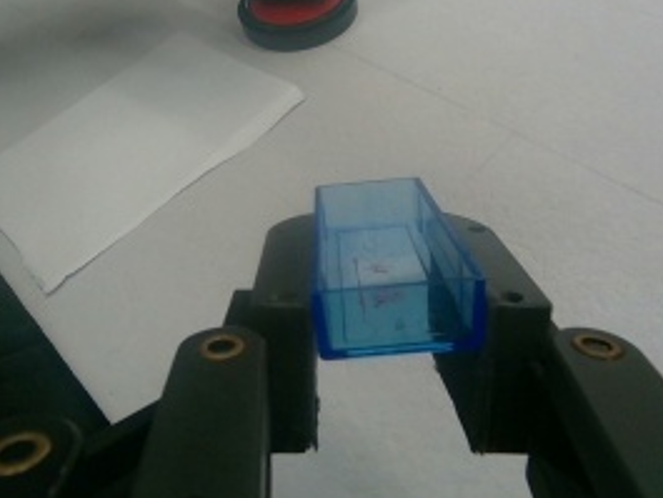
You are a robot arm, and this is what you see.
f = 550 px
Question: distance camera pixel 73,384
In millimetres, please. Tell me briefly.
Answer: Pixel 73,384 has a depth from the camera of 209 millimetres.

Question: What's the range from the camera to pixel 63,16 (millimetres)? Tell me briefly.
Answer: The distance from the camera to pixel 63,16 is 353 millimetres.

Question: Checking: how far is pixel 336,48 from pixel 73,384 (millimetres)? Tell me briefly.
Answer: The segment joining pixel 336,48 and pixel 73,384 has a length of 207 millimetres.

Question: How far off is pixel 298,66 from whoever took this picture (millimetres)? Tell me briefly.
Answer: The depth of pixel 298,66 is 287 millimetres.

